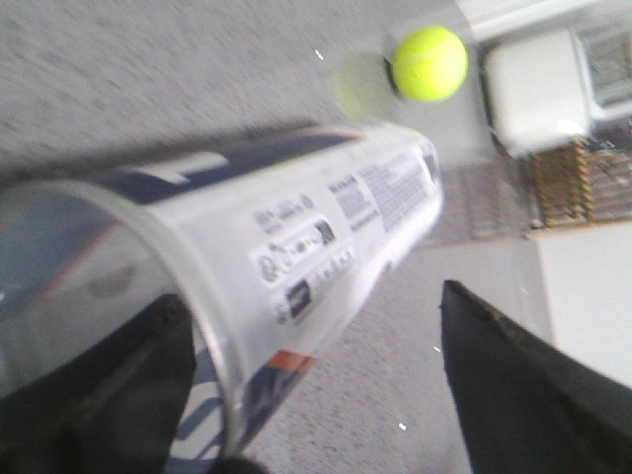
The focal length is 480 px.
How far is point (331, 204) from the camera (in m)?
0.16
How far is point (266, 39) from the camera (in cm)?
26.8
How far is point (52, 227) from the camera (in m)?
0.13
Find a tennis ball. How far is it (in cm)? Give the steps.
Pixel: (429, 64)
Endpoints: (391, 63), (466, 63)
Span in the image = 466 - 391 = 75 px
Physical span ≈ 6.5 cm
Depth = focal length · physical span / span in the image = 480 · 6.5 / 75 = 41.6 cm
